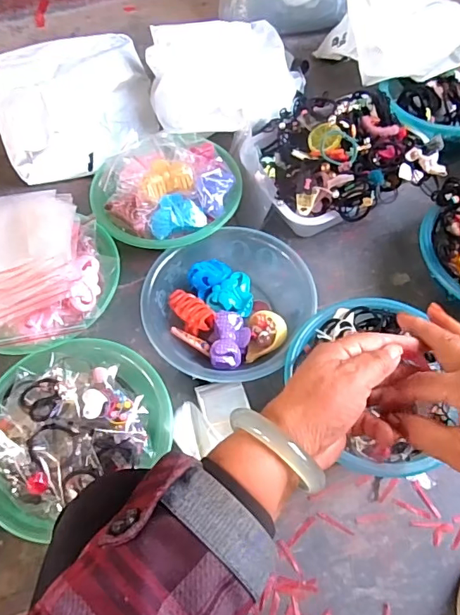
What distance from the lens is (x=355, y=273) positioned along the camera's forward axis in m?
0.759

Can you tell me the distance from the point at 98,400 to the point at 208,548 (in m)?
0.351

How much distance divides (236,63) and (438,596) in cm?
94.5

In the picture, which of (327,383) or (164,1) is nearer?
(327,383)

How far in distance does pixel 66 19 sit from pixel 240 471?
48.69 inches

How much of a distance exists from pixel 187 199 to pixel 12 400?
368mm

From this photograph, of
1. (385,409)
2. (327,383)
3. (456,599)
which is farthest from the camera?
(456,599)

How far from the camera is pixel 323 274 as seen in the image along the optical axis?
2.509 feet

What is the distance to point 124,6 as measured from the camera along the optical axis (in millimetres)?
1153

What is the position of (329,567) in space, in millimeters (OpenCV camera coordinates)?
(150, 391, 725)

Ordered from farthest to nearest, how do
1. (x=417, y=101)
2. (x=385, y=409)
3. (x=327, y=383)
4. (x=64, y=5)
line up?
(x=64, y=5), (x=417, y=101), (x=385, y=409), (x=327, y=383)

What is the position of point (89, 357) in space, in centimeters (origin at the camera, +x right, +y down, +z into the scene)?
(-19.0, 6.7, 64.2)

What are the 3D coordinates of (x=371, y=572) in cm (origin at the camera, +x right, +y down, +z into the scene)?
(21.2, 39.5, 71.9)

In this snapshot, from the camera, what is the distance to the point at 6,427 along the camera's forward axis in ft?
1.917

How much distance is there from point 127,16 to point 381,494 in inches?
45.42

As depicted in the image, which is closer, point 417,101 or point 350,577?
point 350,577

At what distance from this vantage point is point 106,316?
0.727 meters

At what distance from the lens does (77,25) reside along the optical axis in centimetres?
114.8

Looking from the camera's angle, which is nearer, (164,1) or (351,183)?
(351,183)

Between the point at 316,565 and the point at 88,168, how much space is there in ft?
2.496

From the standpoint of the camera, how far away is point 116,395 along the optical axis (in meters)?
0.585

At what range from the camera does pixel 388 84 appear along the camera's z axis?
87.9 centimetres

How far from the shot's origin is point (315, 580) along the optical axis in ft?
2.343
